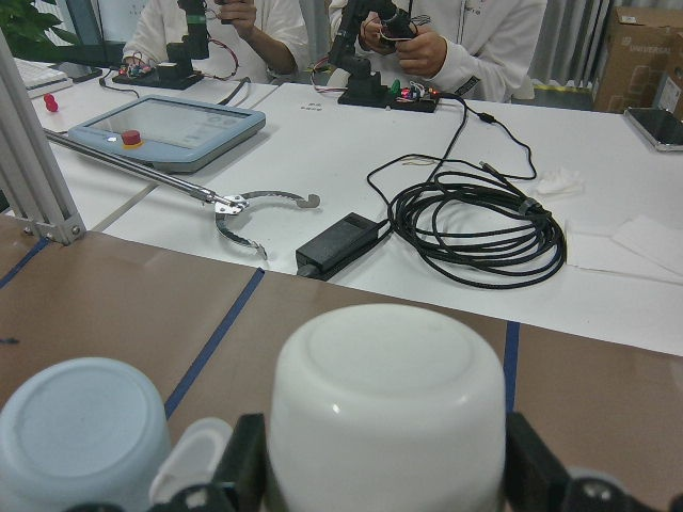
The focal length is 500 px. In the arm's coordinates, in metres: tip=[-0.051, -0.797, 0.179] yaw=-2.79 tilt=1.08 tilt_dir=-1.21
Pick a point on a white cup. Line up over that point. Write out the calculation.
White cup: pixel (387, 415)
Where the gripper would land: (380, 434)
Gap right in the picture ≈ -0.002 m
Gap up in the picture ≈ -0.033 m, after correcting for the viewing angle (in raw pixels, the point is above the landing spot)
Picture right, in the arm's axes = (cos(yaw), sin(yaw)) = (cos(-2.79), sin(-2.79)) = (-0.939, -0.344)
Picture up, in the arm's axes = (-sin(yaw), cos(yaw)) = (0.344, -0.939)
Move = gap right · picture right + gap up · picture up = -0.002 · (-0.939, -0.344) + (-0.033) · (0.344, -0.939) = (-0.009, 0.032) m
Goal = tip + move = (-0.051, -0.797) + (-0.009, 0.032) = (-0.060, -0.765) m
Distance to move = √((-0.009)² + 0.032²) = 0.033 m
Already lined up (within 0.02 m)? 0.033 ≥ 0.02, so no
